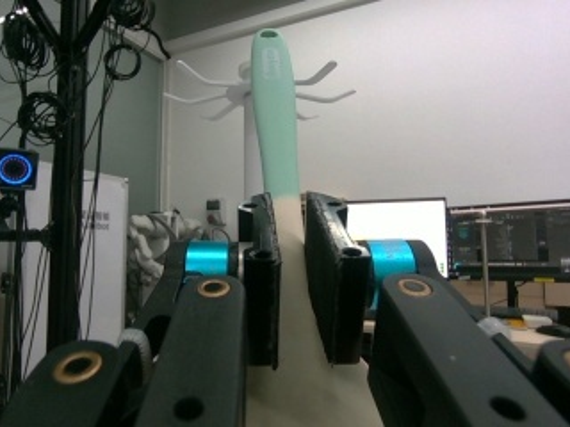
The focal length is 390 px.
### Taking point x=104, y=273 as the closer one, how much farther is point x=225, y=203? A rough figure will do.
4 feet.

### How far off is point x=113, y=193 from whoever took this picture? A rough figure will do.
8 feet.

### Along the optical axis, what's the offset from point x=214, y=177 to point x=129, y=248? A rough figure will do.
-3 feet.

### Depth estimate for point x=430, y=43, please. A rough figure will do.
10 feet.

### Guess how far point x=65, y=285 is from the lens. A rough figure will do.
4 feet.

